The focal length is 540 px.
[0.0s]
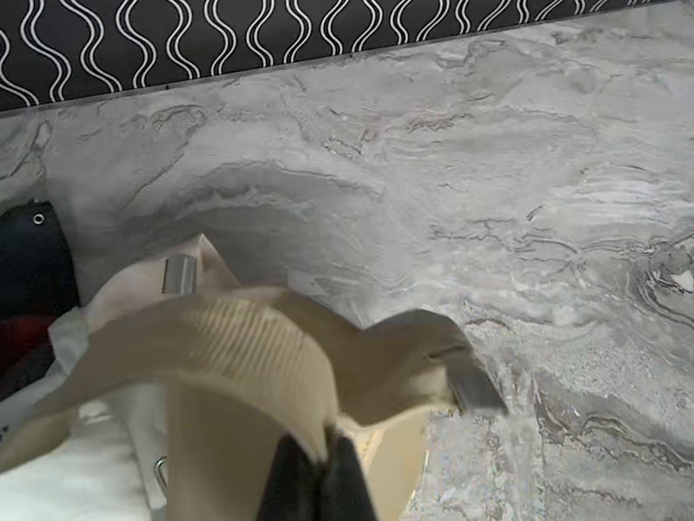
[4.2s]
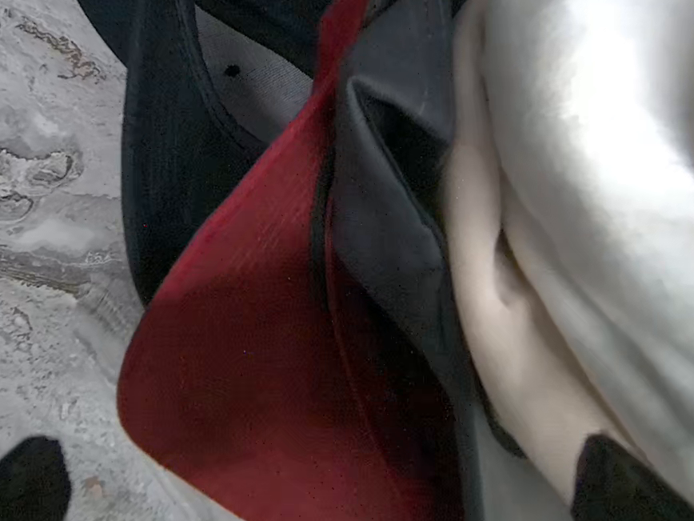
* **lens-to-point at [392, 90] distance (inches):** 4.3
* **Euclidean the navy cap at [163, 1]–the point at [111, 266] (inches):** 5.2
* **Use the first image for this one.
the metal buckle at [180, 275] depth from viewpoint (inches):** 12.9
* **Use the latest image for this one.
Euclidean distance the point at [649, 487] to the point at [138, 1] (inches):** 6.3
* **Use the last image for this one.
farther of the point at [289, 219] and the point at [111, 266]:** point at [111, 266]
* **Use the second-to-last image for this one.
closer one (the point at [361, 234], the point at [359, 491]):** point at [359, 491]
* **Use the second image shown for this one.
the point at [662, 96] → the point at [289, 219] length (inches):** 3.8
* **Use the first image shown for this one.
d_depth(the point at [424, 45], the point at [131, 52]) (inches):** 3.3
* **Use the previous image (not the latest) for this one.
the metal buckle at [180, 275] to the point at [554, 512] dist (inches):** 12.5
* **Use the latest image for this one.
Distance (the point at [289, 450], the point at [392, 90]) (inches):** 5.4
